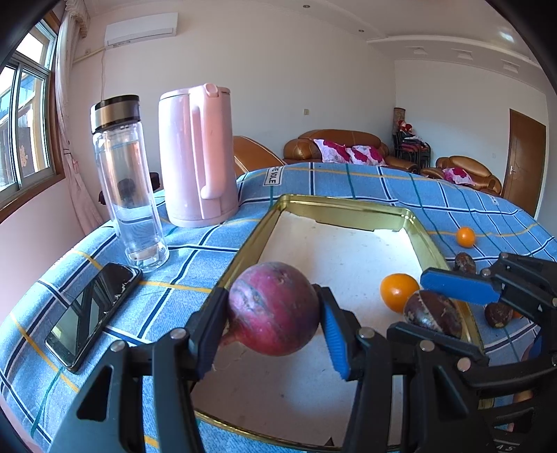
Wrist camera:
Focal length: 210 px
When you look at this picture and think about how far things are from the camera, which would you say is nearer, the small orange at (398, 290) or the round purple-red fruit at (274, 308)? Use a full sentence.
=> Between the round purple-red fruit at (274, 308) and the small orange at (398, 290), the nearer to the camera turns out to be the round purple-red fruit.
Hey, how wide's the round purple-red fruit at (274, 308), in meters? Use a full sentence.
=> For the round purple-red fruit at (274, 308), the width is 0.046 m.
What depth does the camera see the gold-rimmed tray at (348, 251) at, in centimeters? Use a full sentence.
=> The gold-rimmed tray at (348, 251) is at a depth of 25.4 cm.
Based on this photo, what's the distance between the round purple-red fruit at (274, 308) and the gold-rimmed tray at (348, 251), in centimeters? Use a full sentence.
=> Taking depth into account, the round purple-red fruit at (274, 308) and the gold-rimmed tray at (348, 251) are 18.8 cm apart.
